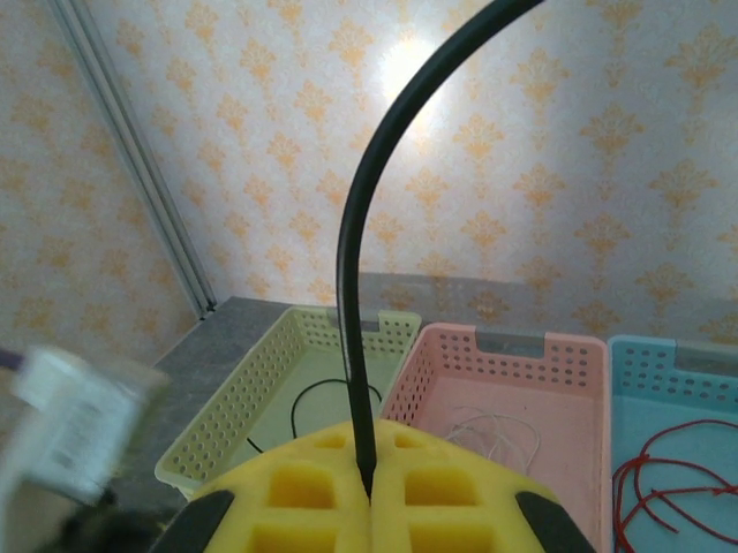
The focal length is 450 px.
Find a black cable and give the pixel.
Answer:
[348,300]

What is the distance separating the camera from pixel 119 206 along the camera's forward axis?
75.7 cm

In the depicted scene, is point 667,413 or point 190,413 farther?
point 190,413

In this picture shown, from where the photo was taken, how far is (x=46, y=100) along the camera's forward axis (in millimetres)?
647

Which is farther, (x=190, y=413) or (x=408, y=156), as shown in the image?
(x=190, y=413)

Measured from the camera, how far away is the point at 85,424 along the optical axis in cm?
15.1

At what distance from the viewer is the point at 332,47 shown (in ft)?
1.801

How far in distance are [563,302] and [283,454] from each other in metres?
0.594

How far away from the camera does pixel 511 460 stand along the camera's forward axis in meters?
0.477

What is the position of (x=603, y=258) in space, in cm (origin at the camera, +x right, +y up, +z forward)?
(28.2, 1.7, 54.9)

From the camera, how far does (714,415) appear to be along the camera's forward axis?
18.73 inches

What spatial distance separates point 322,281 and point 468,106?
383 mm

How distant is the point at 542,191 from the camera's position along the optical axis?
1.764ft

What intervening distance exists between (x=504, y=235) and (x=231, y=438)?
0.429 m

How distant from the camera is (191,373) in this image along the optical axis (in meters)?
0.710

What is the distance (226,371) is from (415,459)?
0.680 meters

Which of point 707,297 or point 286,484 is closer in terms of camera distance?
point 286,484

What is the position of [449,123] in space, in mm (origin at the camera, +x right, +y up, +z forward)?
(91, 179, 541)
